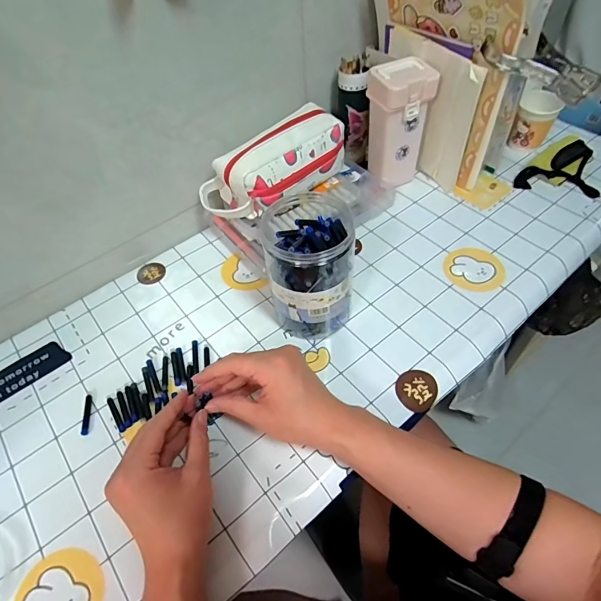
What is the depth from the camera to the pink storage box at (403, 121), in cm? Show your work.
Edge pixels: (414, 56), (381, 182)
True size across the line of sight ≈ 19.7 cm
Size in pixels = √((414 - 381)² + (182 - 56)²) = 130 px
Focal length ≈ 410 px
Depth = focal length × true size / size in pixels = 410 × 19.7 / 130 = 62.1 cm
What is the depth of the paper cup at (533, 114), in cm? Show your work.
Edge pixels: (545, 89), (521, 151)
True size across the line of sight ≈ 11.1 cm
Size in pixels = √((545 - 521)² + (151 - 89)²) = 66 px
Depth = focal length × true size / size in pixels = 410 × 11.1 / 66 = 69.0 cm
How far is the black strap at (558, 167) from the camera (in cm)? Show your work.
Edge pixels: (513, 181), (600, 193)
True size across the line of sight ≈ 13.8 cm
Size in pixels = √((600 - 513)² + (193 - 181)²) = 88 px
Depth = focal length × true size / size in pixels = 410 × 13.8 / 88 = 64.3 cm
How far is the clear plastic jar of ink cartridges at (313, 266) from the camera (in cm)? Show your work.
Edge pixels: (294, 193), (323, 338)
True size across the line of sight ≈ 17.3 cm
Size in pixels = √((323 - 294)² + (338 - 193)²) = 148 px
Depth = focal length × true size / size in pixels = 410 × 17.3 / 148 = 47.9 cm
